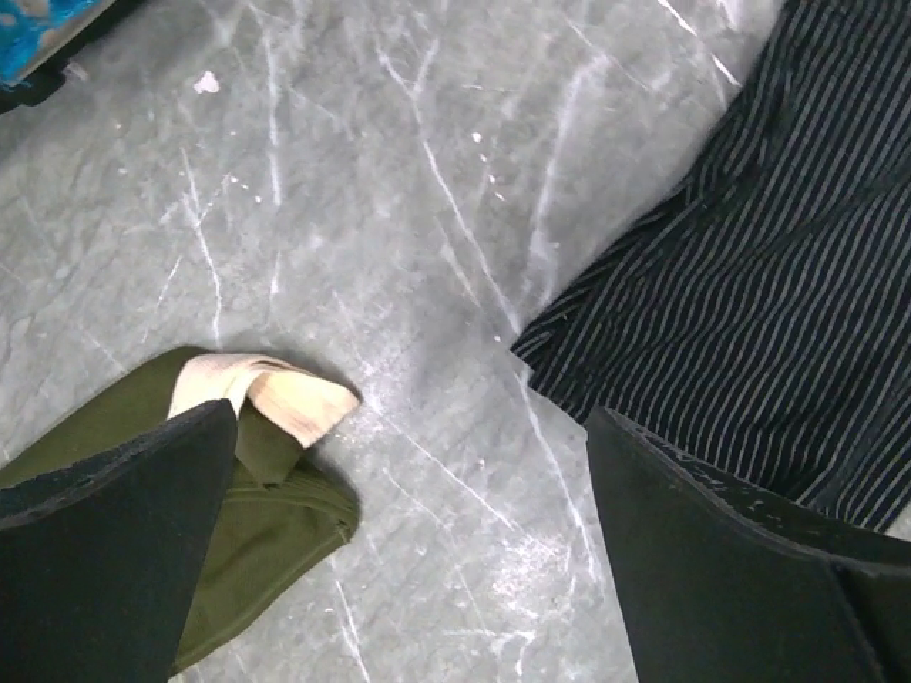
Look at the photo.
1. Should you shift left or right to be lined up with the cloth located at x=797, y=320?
right
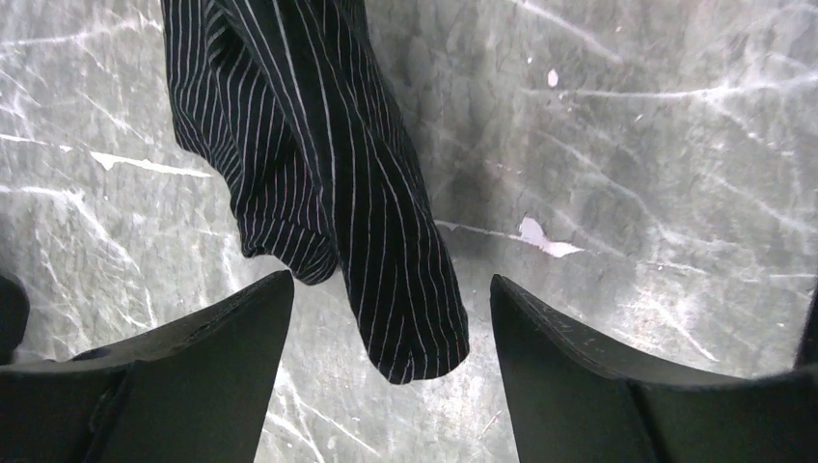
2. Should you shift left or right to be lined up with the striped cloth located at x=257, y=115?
left
